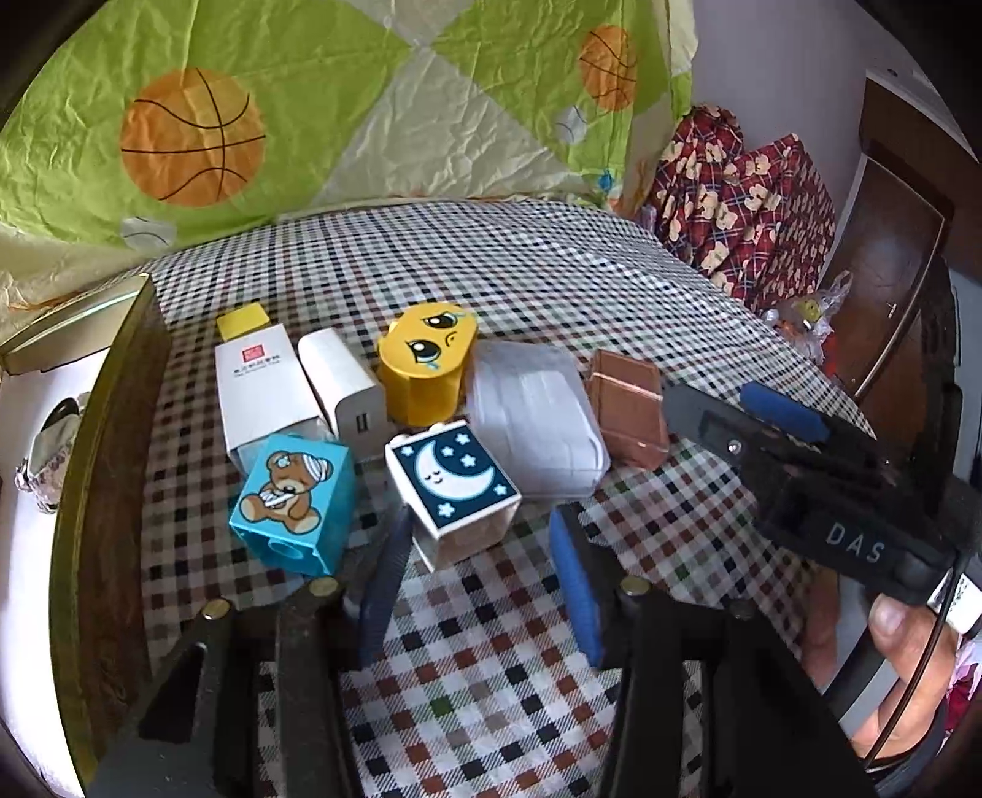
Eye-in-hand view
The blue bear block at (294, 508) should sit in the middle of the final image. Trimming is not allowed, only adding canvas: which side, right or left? left
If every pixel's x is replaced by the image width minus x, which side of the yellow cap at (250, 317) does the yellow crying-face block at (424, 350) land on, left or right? left
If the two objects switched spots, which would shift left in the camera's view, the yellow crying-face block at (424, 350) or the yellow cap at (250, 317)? the yellow crying-face block
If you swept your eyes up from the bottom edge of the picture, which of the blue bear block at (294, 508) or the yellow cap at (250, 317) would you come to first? the blue bear block
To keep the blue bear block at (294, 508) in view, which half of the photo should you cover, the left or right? right
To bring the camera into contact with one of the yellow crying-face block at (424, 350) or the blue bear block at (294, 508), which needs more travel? the yellow crying-face block
